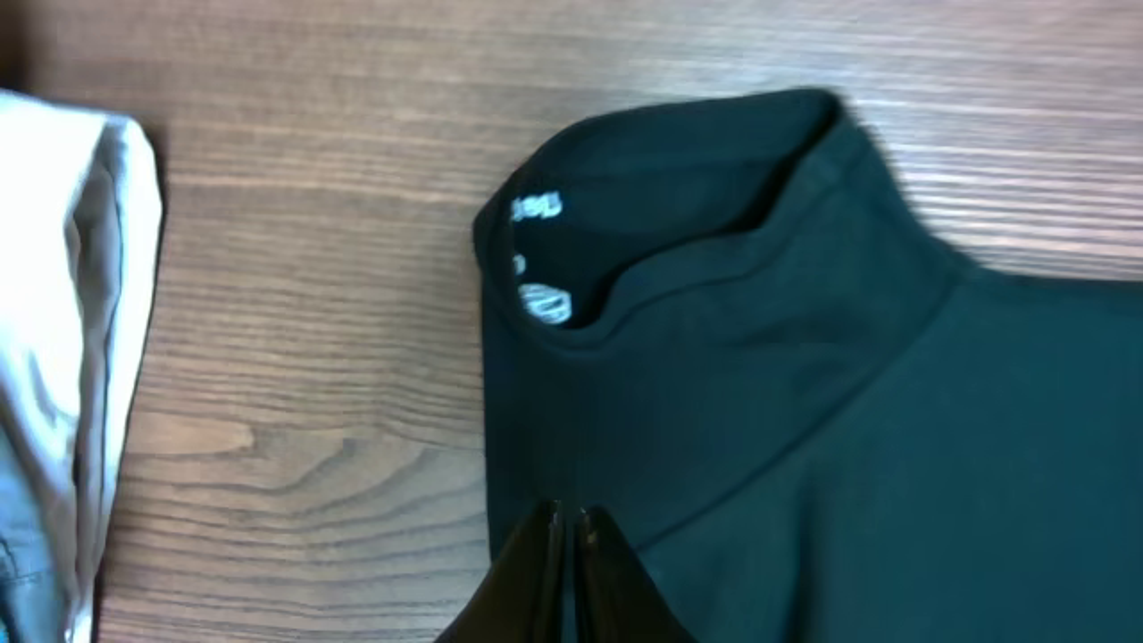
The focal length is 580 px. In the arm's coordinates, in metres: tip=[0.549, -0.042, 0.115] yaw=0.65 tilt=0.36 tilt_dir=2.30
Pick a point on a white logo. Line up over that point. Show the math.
White logo: pixel (545, 300)
Going straight down, the gripper lands at: (580, 387)
Offset right in the image: about -0.013 m
Offset up in the image: about 0.031 m
Image right, in the arm's axes = (cos(yaw), sin(yaw)) = (cos(0.65), sin(0.65)) = (0.796, 0.605)
Image up, in the arm's axes = (-sin(yaw), cos(yaw)) = (-0.605, 0.796)
Move = offset right * image right + offset up * image up = -0.013 * (0.796, 0.605) + 0.031 * (-0.605, 0.796) = (-0.029, 0.017) m
Target = tip + move = (0.549, -0.042) + (-0.029, 0.017) = (0.520, -0.025) m
Length of the move = sqrt((-0.029)^2 + 0.017^2) = 0.034 m
Lined up to begin with (within 0.02 m)? 0.034 >= 0.02, so no
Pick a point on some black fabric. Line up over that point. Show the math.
Black fabric: pixel (834, 404)
Going straight down, the gripper lands at: (580, 387)
Offset right in the image: about 0.088 m
Offset up in the image: about -0.004 m
Image right, in the arm's axes = (cos(yaw), sin(yaw)) = (cos(0.65), sin(0.65)) = (0.796, 0.605)
Image up, in the arm's axes = (-sin(yaw), cos(yaw)) = (-0.605, 0.796)
Move = offset right * image right + offset up * image up = 0.088 * (0.796, 0.605) + (-0.004) * (-0.605, 0.796) = (0.072, 0.050) m
Target = tip + move = (0.549, -0.042) + (0.072, 0.050) = (0.621, 0.008) m
Length of the move = sqrt(0.072^2 + 0.050^2) = 0.088 m
Lined up to begin with (within 0.02 m)? 0.088 >= 0.02, so no
